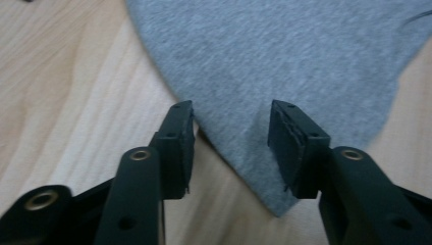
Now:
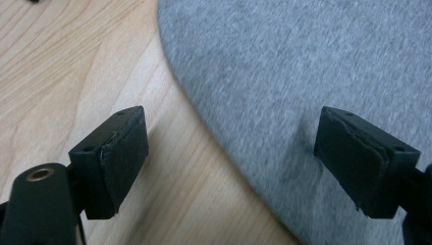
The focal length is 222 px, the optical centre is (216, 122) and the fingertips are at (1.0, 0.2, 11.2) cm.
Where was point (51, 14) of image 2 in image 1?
[44, 7]
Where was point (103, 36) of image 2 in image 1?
[88, 16]
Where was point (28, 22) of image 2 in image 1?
[26, 16]
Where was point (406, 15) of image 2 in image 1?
out of view
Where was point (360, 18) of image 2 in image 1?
out of view
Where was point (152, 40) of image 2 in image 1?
[127, 16]
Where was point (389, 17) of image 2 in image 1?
out of view
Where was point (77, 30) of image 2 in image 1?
[66, 15]
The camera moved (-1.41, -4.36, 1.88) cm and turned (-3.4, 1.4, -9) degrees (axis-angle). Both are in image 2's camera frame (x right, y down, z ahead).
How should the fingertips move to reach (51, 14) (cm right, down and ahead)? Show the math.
Same point in image 1: (44, 7)
Lens distortion: small
With the camera's turn undone = (44, 7) rotated by (3.4, -1.4, 9) degrees = (51, -40)
Disparity in y = -40 - 14 = -54 px
Pixels from centre = -40 - 122 = -162 px
Depth = (focal length * move down - pixels from centre * move ahead) / disparity = (222 * (-4.36) - (-162) * 1.88) / (-54) = (-967.92 - (-304.56)) / (-54) = -663.36 / (-54) = 12.3 cm
Right of the camera = (x - centre x) * depth / focal length = (51 - 216) * 12.3 / 222 = -9.1 cm
Down from the camera = (y - centre y) * depth / focal length = (14 - 122) * 12.3 / 222 = -6.0 cm
Offset = (right, down, depth) - fingertips = (-9.1, -6.0, 12.3) - (1.0, 0.2, 11.2) = (-10.1, -6.2, 1.1) cm
Is that point where the fingertips would close? no
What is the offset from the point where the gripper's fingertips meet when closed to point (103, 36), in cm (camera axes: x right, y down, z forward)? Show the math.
Same point in image 1: (88, 16)
Lens distortion: small
With the camera's turn undone = (88, 16) rotated by (3.4, -1.4, 9) degrees = (96, -23)
Disparity in y = -23 - 36 = -59 px
Pixels from centre = -23 - 122 = -145 px
Depth = (focal length * move down - pixels from centre * move ahead) / disparity = (222 * (-4.36) - (-145) * 1.88) / (-59) = (-967.92 - (-272.6)) / (-59) = -695.32 / (-59) = 11.8 cm
Right of the camera = (x - centre x) * depth / focal length = (103 - 216) * 11.8 / 222 = -6.0 cm
Down from the camera = (y - centre y) * depth / focal length = (36 - 122) * 11.8 / 222 = -4.6 cm
Offset = (right, down, depth) - fingertips = (-6.0, -4.6, 11.8) - (1.0, 0.2, 11.2) = (-7.0, -4.8, 0.6) cm
Is that point where the fingertips would close? no
